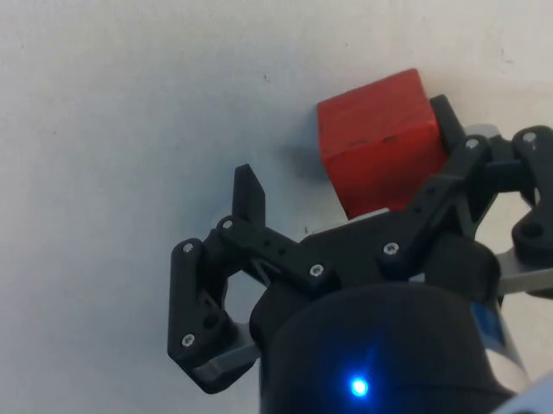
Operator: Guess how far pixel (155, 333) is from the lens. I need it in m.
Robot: The distance from the camera to pixel (155, 333) is 0.374 m.
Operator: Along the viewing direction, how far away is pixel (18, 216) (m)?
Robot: From where the picture was taken, pixel (18, 216) is about 0.310 m away.
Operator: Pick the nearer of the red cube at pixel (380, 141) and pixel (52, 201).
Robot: Of pixel (52, 201) and the red cube at pixel (380, 141), the one nearer the lens is the red cube at pixel (380, 141).
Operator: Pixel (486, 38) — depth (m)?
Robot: Looking through the camera, pixel (486, 38) is about 0.235 m away.
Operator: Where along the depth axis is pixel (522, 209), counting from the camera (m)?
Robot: Pixel (522, 209) has a depth from the camera of 0.295 m.
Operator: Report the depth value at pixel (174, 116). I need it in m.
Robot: Pixel (174, 116) lies at roughly 0.265 m from the camera.
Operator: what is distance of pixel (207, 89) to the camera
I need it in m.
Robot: The distance between the camera and pixel (207, 89) comes out to 0.255 m.
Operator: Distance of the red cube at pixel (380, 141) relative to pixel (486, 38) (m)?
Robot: A straight line from pixel (486, 38) to the red cube at pixel (380, 141) would be 0.075 m long.
